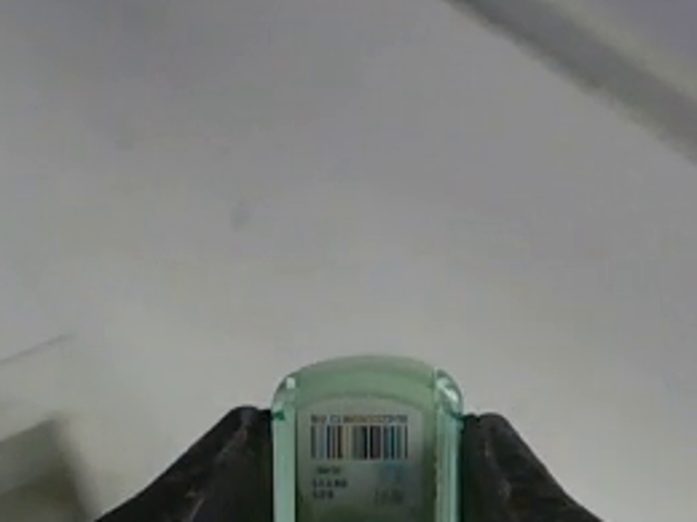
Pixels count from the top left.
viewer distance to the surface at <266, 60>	0.411 meters.
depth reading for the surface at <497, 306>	0.399 meters.
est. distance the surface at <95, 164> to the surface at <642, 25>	0.238 meters.
